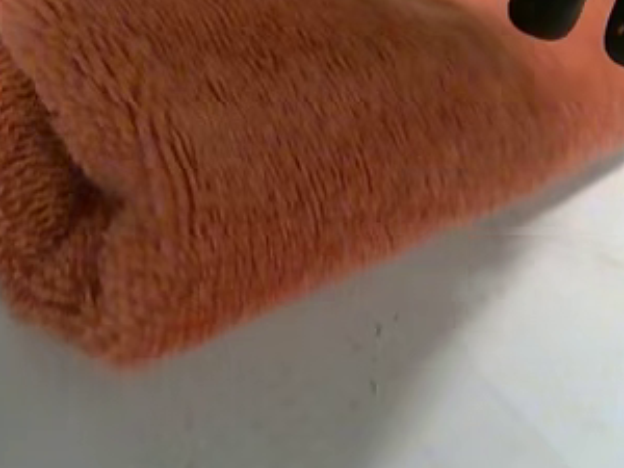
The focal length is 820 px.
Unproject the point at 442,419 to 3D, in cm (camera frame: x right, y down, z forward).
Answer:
(2.5, 3.5, 15.8)

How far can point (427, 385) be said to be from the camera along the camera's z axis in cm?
16.2

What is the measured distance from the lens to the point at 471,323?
0.179 metres

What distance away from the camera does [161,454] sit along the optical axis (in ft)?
0.418

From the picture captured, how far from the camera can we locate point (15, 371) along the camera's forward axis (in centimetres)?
12.6

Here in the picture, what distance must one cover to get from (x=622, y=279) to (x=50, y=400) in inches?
6.03

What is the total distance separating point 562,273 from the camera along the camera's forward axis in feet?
0.676

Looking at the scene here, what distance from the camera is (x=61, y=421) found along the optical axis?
12.4 cm

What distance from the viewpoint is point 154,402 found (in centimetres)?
13.2

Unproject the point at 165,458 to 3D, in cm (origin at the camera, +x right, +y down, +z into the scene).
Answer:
(-2.2, 3.4, 12.8)

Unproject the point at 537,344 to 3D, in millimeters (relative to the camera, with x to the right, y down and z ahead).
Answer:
(51, 25, 185)

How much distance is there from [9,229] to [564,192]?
6.15 inches

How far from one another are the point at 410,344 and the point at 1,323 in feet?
0.257

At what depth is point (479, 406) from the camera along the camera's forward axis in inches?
6.48

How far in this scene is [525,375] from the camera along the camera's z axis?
0.579ft
